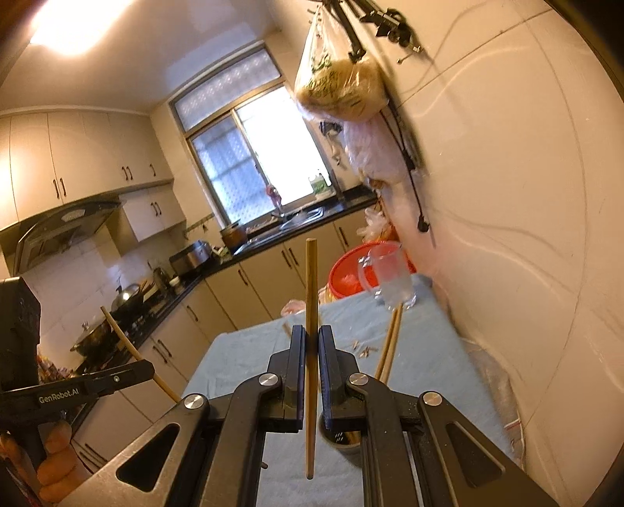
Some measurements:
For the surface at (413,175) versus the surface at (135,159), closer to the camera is the surface at (413,175).
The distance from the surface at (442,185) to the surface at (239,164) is 2041 millimeters.
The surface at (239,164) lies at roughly 2077 millimeters from the camera.
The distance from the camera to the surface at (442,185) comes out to 465 millimeters.
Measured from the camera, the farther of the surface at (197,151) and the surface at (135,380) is the surface at (197,151).
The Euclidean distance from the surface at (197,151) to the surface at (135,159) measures 694 millimeters.
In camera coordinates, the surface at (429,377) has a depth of 337 millimeters.
